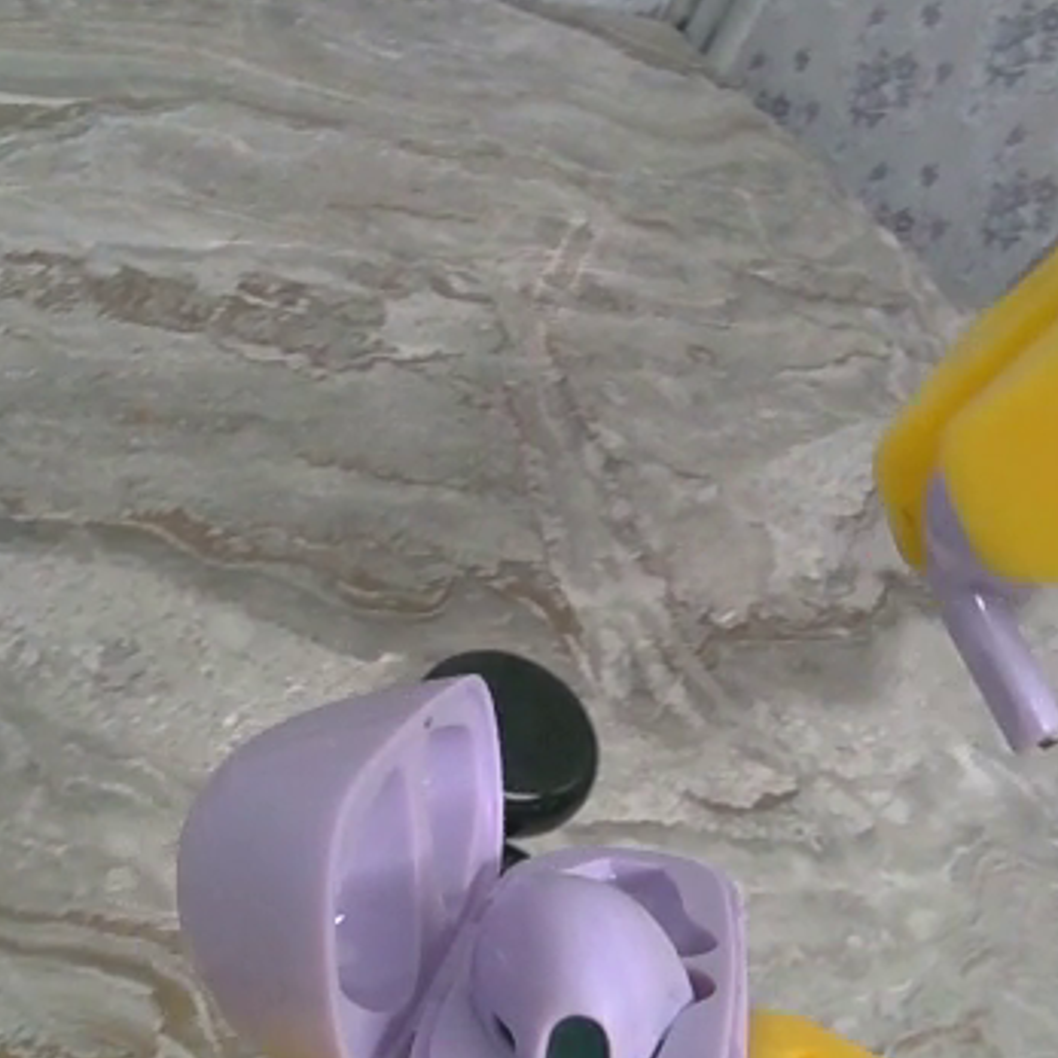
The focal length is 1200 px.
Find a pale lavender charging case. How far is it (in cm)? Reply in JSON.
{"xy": [364, 946], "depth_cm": 7.4}
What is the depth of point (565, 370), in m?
0.429
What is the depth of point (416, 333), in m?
0.404
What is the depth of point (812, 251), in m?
0.592
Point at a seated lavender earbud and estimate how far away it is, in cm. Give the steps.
Location: (580, 983)
Endpoints: (482, 923), (661, 1045)
Size in pixels = √((661 − 482)² + (1045 − 923)²) = 217 px
Actual size ≈ 1.3 cm
Distance = focal length × actual size / size in pixels = 1200 × 1.3 / 217 = 7.2 cm
